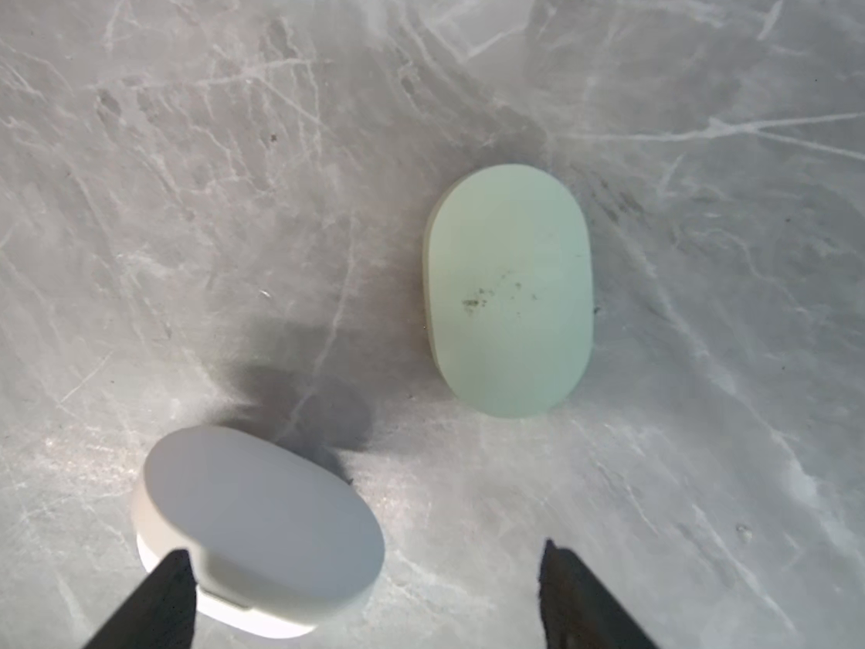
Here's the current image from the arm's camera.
| sideways offset of the white charging case at (x=275, y=527) from fingertips | 0.022 metres to the left |
| the white charging case at (x=275, y=527) distance from viewpoint | 0.117 metres |
